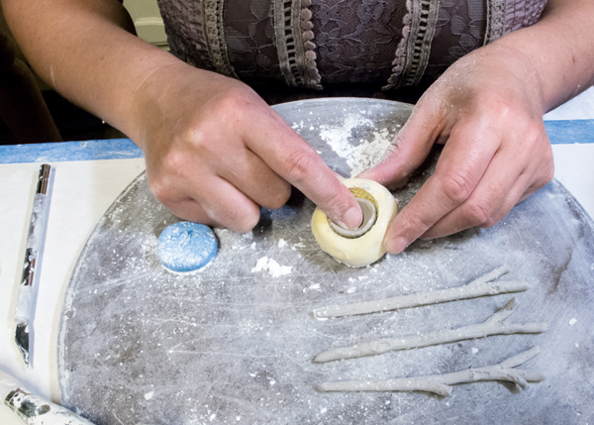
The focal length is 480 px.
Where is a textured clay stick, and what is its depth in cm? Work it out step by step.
Pixel: (435, 338)
Edges: (314, 360), (545, 324)
Size in pixels = sqrt((545 - 314)**2 + (360 - 324)**2) = 234 px
Real size ~ 14.5 cm
Depth = focal length * real size / size in pixels = 480 * 14.5 / 234 = 29.7 cm
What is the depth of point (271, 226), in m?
0.343
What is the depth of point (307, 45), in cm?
34.5
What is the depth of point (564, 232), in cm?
32.6
